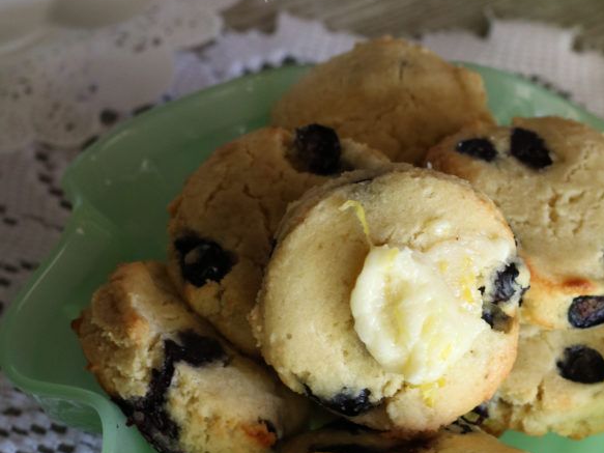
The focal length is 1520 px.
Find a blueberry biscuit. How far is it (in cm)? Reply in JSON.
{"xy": [392, 298], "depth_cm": 33.8}
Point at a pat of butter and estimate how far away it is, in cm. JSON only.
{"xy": [412, 314], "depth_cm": 33.6}
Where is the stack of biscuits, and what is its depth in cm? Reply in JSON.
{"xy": [392, 304], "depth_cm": 33.8}
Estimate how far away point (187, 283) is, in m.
0.372
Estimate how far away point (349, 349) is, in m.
0.346
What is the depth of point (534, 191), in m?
0.385
